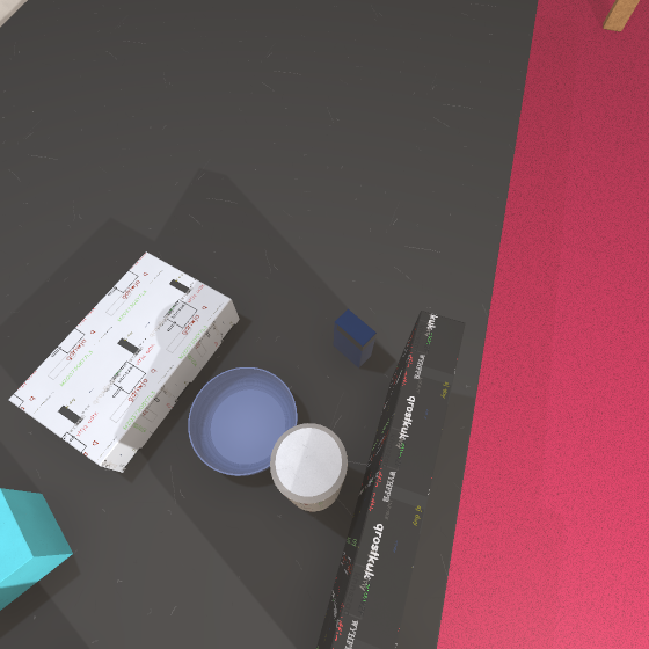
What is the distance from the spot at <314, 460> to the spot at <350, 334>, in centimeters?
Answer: 14.9 cm
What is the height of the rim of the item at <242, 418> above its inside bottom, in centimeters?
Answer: 3.1 cm
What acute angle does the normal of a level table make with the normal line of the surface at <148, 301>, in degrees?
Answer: 0 degrees
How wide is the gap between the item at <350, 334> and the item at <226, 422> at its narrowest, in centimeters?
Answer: 7.2 cm
